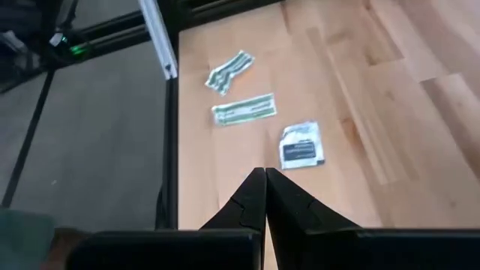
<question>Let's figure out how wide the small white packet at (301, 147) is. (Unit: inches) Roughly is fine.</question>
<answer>2 inches</answer>
